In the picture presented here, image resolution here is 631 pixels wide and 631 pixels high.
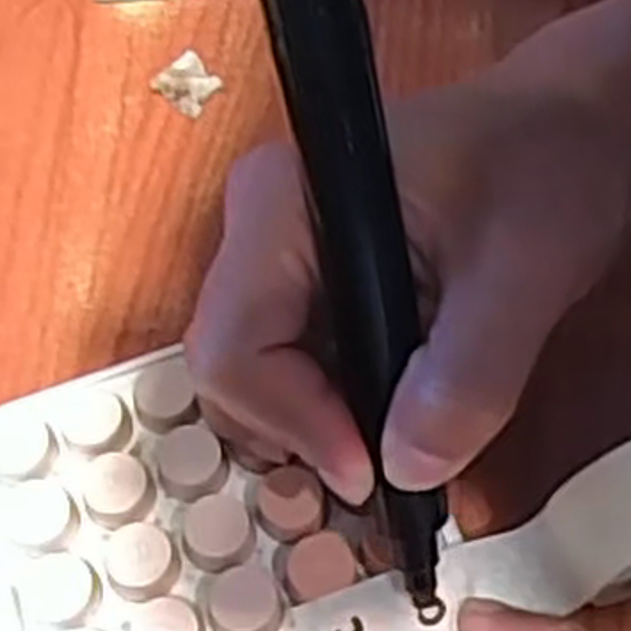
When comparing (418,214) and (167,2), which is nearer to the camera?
(418,214)

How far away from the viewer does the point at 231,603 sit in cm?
29.7

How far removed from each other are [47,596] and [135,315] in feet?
0.299

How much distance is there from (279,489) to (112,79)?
165 millimetres

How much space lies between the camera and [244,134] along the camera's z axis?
39.4cm

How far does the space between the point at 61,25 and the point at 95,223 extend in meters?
0.080

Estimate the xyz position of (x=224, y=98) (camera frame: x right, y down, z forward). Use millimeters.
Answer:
(-29, -69, 400)

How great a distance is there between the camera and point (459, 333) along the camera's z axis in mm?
248

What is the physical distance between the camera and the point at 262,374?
0.829 ft

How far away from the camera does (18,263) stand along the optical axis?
373 millimetres

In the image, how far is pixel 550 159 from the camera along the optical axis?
0.882ft

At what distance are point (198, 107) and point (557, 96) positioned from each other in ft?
0.494

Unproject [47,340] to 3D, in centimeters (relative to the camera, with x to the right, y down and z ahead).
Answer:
(-7.6, 0.7, 36.1)

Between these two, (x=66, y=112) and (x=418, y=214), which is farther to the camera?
(x=66, y=112)

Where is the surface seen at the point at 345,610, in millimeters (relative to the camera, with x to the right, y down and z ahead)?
(7, 68, 293)

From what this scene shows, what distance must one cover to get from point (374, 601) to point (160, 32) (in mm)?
210

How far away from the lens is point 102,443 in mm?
318

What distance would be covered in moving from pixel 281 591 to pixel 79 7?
0.216 metres

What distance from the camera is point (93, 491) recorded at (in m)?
0.312

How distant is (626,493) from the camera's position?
0.288 meters
